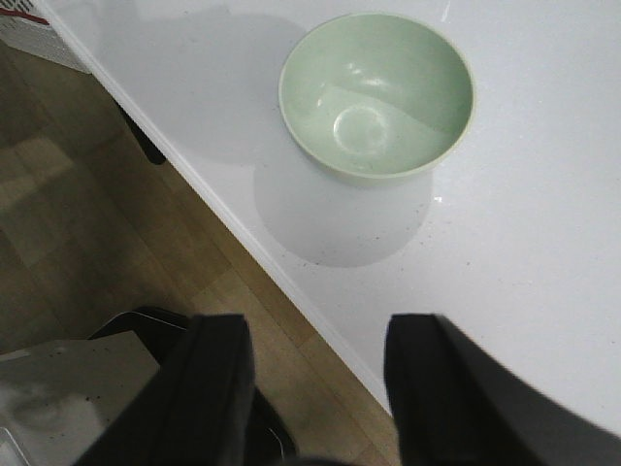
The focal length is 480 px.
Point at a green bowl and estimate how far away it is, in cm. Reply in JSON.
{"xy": [375, 89], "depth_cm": 37.3}
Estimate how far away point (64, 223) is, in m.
1.258
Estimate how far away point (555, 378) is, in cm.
31.7
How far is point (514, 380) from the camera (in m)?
0.082
